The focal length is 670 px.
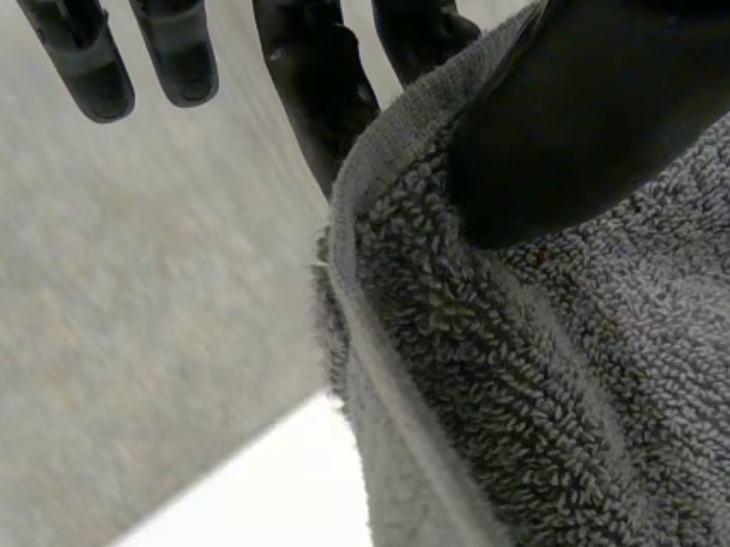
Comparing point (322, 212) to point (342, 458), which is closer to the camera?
point (342, 458)

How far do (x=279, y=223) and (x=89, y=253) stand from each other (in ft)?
0.605

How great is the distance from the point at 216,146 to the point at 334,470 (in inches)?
13.21

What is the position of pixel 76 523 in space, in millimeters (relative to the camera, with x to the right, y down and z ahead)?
(-273, 237, 632)

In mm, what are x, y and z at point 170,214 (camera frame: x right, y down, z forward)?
(-188, -57, 658)

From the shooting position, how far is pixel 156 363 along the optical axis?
0.656m

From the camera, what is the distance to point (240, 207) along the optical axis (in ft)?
2.244

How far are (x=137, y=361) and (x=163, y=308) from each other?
5.6 cm

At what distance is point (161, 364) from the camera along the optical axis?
659 millimetres

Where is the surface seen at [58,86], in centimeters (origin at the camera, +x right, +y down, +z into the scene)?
(-27.6, -16.9, 61.7)

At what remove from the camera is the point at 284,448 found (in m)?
0.641

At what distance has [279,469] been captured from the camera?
0.607 metres

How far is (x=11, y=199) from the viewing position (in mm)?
604

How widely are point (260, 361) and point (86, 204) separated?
0.741 ft

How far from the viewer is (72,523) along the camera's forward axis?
631 mm

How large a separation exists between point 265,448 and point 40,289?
10.11 inches

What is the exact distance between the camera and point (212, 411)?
0.679 metres

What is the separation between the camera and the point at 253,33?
0.683 m

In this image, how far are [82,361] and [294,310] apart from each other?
210 mm
